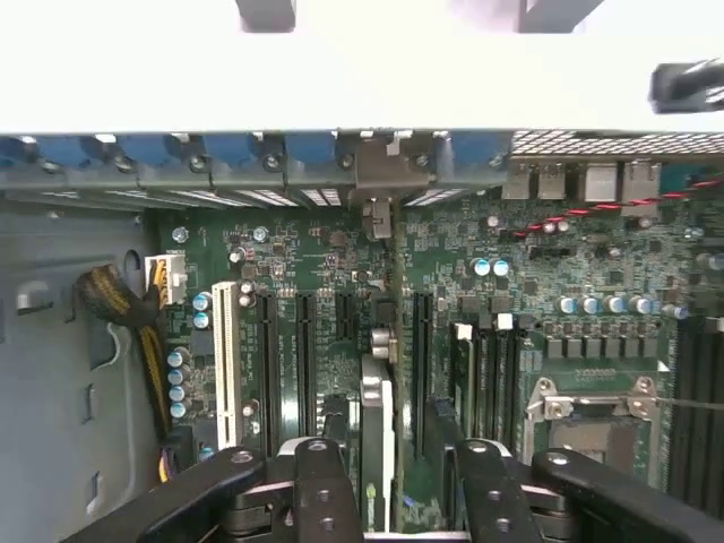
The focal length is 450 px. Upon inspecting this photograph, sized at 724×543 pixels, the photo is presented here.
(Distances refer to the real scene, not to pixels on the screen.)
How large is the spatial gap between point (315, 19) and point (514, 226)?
179 millimetres

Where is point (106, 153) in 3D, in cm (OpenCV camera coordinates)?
(-6.8, -3.3, 11.8)

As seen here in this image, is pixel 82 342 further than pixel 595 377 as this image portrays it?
No

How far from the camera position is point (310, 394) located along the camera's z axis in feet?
0.783

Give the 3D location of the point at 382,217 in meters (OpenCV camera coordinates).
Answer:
(0.008, -0.022, 0.162)

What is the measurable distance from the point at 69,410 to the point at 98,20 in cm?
14.6

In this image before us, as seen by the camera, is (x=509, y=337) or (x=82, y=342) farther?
(x=509, y=337)

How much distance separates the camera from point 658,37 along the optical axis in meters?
0.081

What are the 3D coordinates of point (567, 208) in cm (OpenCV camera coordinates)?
(10.7, -3.6, 23.0)

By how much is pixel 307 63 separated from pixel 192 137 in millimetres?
53

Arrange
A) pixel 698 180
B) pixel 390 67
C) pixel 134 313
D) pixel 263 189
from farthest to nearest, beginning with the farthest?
pixel 698 180
pixel 134 313
pixel 263 189
pixel 390 67

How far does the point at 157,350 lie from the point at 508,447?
0.631 feet

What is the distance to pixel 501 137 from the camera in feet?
0.394

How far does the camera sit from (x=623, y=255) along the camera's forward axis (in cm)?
23.6

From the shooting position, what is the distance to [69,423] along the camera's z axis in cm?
16.8

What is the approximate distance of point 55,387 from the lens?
0.160m

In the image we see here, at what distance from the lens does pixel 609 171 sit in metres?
0.205

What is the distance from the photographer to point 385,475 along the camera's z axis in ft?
0.548

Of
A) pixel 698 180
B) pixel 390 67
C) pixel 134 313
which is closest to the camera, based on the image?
pixel 390 67

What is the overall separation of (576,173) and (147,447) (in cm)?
25.4

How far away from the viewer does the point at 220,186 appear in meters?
0.125

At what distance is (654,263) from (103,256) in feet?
0.894

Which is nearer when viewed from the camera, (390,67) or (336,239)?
(390,67)
